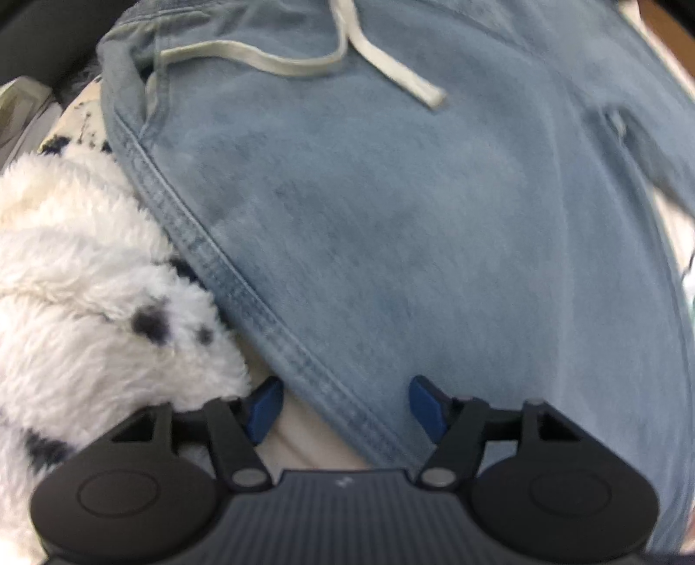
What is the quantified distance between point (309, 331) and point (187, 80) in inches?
7.47

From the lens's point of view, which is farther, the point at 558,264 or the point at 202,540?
the point at 558,264

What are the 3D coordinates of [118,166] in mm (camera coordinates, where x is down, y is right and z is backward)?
(-79, -143, -146)

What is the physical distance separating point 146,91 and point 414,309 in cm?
22.4

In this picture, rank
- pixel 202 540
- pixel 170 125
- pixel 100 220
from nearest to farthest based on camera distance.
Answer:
pixel 202 540, pixel 100 220, pixel 170 125

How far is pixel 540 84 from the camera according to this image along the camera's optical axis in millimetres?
150

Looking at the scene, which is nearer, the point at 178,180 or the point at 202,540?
the point at 202,540

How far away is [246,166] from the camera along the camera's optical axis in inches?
6.10

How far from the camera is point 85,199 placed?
0.109 m

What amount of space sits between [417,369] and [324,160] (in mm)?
118

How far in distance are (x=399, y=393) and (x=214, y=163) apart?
0.155 m

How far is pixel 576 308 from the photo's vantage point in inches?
6.33

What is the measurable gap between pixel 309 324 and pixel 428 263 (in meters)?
0.066

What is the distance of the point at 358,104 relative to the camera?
0.168 metres

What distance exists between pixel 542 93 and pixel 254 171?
19.3cm

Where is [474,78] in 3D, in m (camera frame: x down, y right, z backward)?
(-0.140, 0.081, -0.159)

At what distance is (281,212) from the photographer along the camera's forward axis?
0.502ft

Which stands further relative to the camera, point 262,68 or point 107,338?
point 262,68

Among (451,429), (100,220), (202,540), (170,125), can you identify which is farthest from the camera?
(170,125)

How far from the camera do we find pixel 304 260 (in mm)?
150

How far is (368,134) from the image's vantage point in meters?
0.165

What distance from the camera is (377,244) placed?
0.509 ft

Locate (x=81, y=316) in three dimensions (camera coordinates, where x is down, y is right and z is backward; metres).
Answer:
(0.008, -0.097, -0.083)
